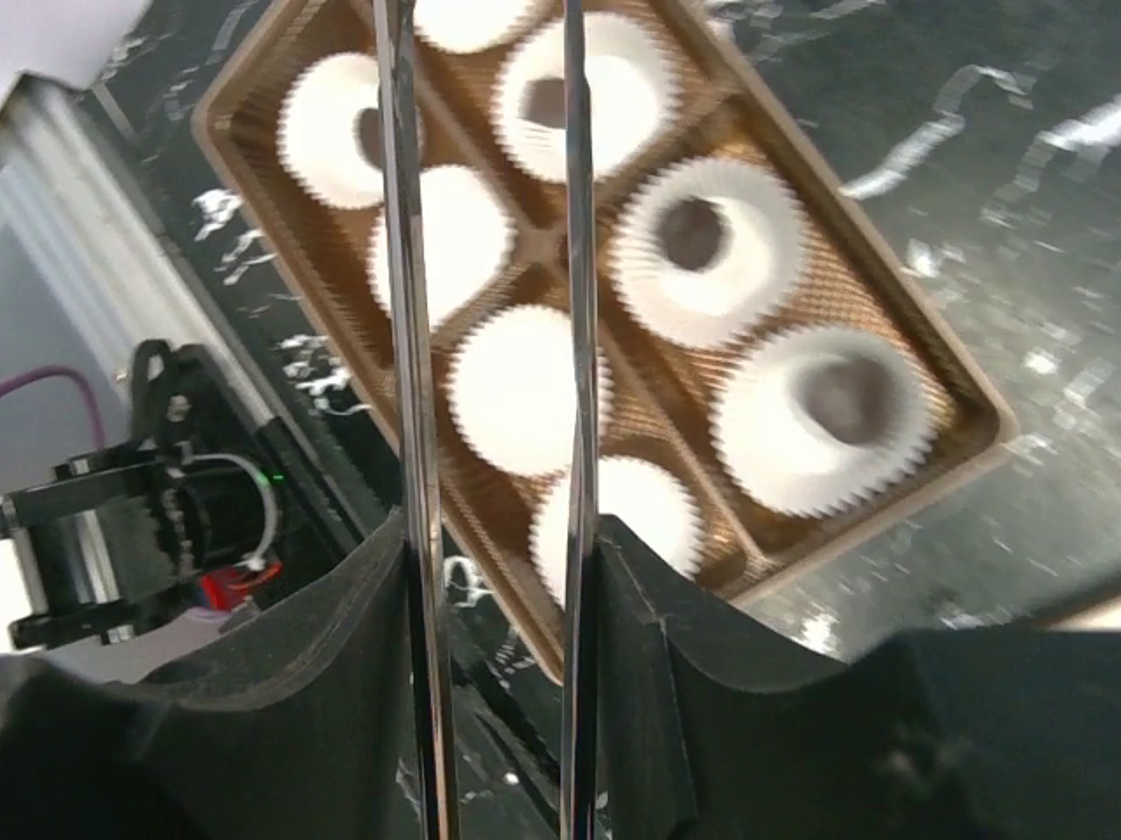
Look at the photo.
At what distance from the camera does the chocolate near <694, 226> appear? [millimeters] Its depth is about 309mm.
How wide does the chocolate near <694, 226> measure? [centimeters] 2.7cm, roughly.
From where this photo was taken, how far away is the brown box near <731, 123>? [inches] Maybe 11.4in.
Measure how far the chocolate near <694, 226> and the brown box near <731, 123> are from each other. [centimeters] Close to 4.1cm.
